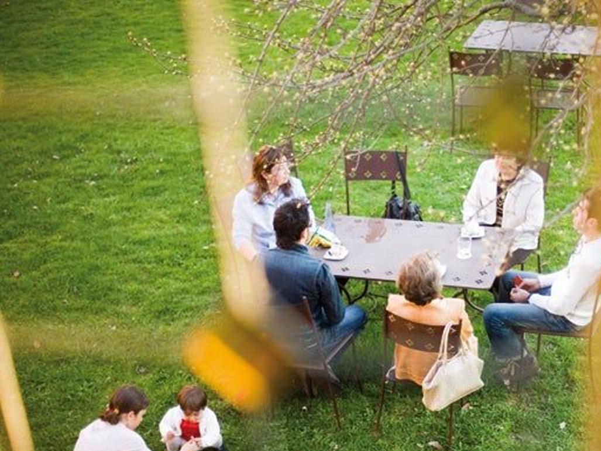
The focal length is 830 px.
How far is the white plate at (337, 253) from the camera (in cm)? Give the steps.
Endpoints: (324, 253), (348, 253)
Physical size ≈ 17.5 cm
Size in the image = 348 - 324 = 24 px
Depth = focal length * physical size / size in the image = 830 * 17.5 / 24 = 605.2 cm
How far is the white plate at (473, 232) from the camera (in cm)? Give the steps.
Endpoints: (460, 232), (484, 233)
Physical size ≈ 18.3 cm
Size in the image = sqrt((484 - 460)^2 + (233 - 232)^2) = 24 px
Depth = focal length * physical size / size in the image = 830 * 18.3 / 24 = 632.9 cm
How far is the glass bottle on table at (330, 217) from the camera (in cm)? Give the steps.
Endpoints: (327, 202), (332, 232)
Physical size ≈ 23.7 cm
Size in the image = sqrt((332 - 327)^2 + (232 - 202)^2) = 30 px
Depth = focal length * physical size / size in the image = 830 * 23.7 / 30 = 655.7 cm
